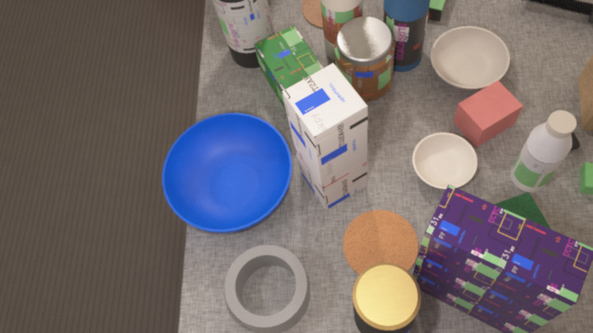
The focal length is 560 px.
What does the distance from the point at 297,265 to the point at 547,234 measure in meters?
0.296

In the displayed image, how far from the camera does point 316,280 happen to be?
2.425ft

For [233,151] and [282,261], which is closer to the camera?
[282,261]

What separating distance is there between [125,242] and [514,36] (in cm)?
132.6

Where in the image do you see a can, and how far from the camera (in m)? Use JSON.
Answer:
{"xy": [386, 299], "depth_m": 0.610}

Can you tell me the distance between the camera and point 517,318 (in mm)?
614

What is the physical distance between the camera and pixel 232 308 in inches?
27.01

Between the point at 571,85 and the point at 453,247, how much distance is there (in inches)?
16.96

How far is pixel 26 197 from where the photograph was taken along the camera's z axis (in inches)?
73.90

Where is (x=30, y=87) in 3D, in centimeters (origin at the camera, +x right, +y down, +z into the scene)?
(-98.2, -29.1, 208.1)

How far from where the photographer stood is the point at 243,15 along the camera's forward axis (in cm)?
79.0

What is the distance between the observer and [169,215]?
179.3 centimetres

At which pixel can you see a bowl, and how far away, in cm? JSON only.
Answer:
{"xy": [470, 57], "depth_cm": 86.0}

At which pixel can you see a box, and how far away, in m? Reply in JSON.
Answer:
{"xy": [329, 134], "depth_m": 0.606}

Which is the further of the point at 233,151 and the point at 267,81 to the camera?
the point at 267,81

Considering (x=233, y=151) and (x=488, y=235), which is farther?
(x=233, y=151)

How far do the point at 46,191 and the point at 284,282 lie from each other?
1400 mm

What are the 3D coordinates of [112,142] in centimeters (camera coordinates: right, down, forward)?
(-63.0, -8.3, 193.7)

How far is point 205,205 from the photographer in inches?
31.35

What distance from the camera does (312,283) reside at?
0.738 meters
